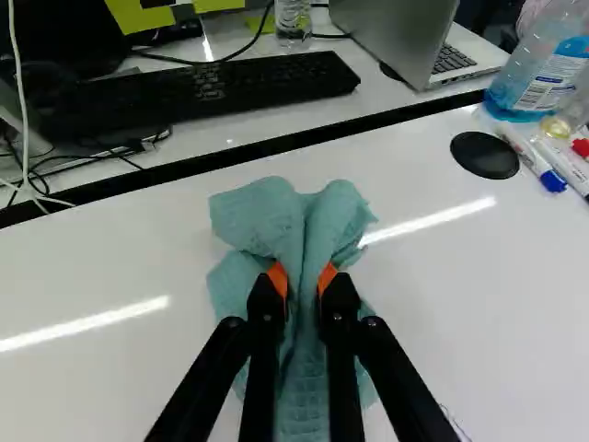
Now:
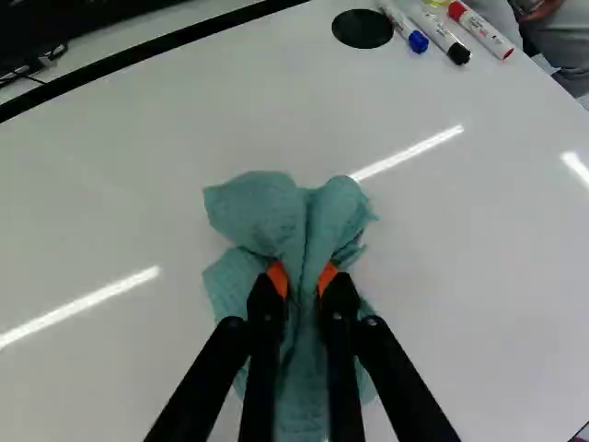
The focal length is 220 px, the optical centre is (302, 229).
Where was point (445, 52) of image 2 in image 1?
[582, 197]
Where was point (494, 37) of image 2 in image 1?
out of view
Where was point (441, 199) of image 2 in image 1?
out of view
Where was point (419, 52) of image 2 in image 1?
[553, 191]
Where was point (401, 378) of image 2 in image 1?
on the gripper
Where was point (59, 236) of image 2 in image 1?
[131, 385]
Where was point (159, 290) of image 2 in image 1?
out of view
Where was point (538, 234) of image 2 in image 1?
out of view
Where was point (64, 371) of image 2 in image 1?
out of view
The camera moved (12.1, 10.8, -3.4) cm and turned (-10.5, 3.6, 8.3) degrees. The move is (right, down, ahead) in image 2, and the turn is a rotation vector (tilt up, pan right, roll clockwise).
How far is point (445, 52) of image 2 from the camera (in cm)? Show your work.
Match in image 1: (582, 197)
Lens distortion: too large to triangulate
Depth by eye: about 30.2 cm
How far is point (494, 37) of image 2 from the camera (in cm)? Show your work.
Match in image 1: out of view, so can't triangulate
Depth by eye: about 29.6 cm
